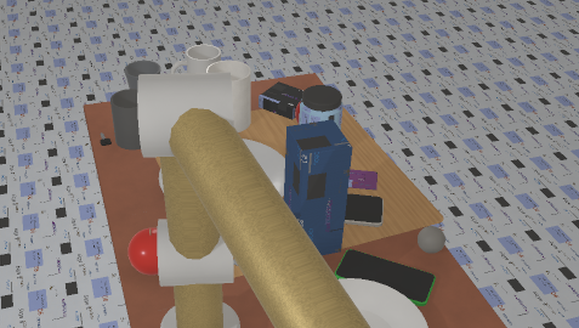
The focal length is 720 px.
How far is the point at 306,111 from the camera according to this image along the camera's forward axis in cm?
126.9

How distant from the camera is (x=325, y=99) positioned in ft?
4.157

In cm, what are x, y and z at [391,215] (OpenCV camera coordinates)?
(17.1, 8.7, 120.8)

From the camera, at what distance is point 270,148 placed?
1323 millimetres

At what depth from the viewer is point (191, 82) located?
0.679 m

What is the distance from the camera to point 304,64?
9.733 ft

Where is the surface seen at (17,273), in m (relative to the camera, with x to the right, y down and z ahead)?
(-0.742, 0.299, 1.933)

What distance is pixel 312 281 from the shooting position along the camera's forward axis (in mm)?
545

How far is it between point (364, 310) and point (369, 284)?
39mm

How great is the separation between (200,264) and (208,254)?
0.57 inches

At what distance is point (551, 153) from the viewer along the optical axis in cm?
250.3

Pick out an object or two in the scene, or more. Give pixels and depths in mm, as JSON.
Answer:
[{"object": "phone", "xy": [387, 275], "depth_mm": 1081}, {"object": "box", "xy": [318, 181], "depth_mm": 1030}, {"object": "ball", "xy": [431, 239], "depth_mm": 1109}]

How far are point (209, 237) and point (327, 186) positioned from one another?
275 millimetres

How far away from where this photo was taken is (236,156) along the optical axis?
631mm
